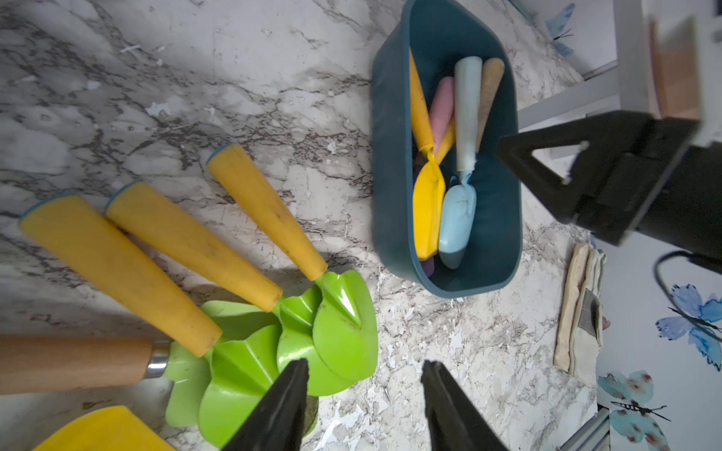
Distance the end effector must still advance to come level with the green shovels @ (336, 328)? 75mm
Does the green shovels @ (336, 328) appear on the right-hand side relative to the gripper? nope
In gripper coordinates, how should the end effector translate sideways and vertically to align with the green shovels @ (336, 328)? 20mm to the left, then 59mm down
